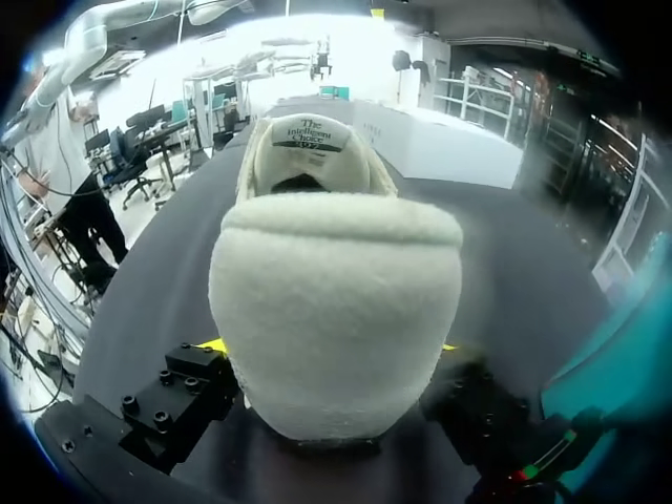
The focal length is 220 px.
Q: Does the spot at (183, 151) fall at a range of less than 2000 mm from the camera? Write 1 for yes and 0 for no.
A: 0
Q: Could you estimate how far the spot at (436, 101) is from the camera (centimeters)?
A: 357.1
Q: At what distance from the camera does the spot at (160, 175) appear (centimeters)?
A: 228.3
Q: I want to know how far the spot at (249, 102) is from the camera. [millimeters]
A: 3232
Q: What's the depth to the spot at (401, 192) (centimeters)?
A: 28.7
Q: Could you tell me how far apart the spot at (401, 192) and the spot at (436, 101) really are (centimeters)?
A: 514.1
